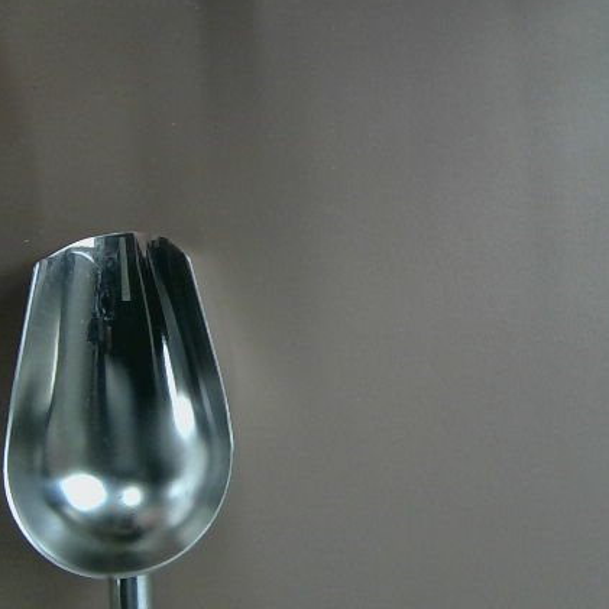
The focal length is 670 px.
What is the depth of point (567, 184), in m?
0.331
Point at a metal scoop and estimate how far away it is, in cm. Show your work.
Pixel: (119, 421)
Edges: (102, 577), (145, 236)
Apparent size = √((145 − 102)² + (577 − 236)²) = 344 px
True size ≈ 15.0 cm
Depth = focal length × true size ÷ apparent size = 670 × 15.0 ÷ 344 = 29.2 cm
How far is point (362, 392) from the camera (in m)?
0.330
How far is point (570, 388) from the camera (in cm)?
33.5
